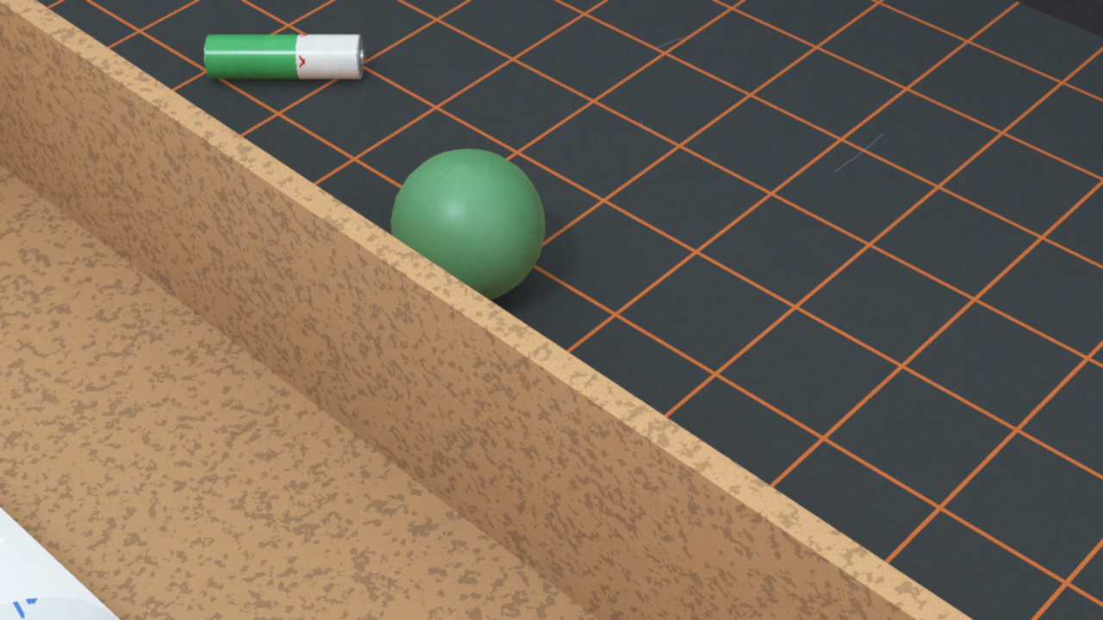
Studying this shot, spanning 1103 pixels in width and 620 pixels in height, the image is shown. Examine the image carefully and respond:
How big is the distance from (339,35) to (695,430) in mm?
197

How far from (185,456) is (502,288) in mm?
97

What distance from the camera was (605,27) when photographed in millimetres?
607

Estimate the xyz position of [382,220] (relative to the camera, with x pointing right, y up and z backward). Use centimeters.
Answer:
(-5.1, 2.7, -53.4)

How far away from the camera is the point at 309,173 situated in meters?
0.552

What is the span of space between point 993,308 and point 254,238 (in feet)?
0.674

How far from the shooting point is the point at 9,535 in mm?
355

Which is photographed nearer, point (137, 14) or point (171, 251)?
point (171, 251)

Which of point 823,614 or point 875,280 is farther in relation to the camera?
point 875,280

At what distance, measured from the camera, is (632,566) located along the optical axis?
1.298 feet

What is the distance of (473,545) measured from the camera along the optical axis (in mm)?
438

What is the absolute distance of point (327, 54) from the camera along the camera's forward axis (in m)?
0.578

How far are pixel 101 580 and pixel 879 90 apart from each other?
29.3 cm

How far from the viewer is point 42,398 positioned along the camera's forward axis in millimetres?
477

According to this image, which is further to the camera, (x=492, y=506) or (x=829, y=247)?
(x=829, y=247)

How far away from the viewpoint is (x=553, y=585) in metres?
0.428

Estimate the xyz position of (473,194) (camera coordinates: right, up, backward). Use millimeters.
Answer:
(-21, 31, -478)

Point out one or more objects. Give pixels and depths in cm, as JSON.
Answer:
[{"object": "battery", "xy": [284, 56], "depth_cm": 57.8}]
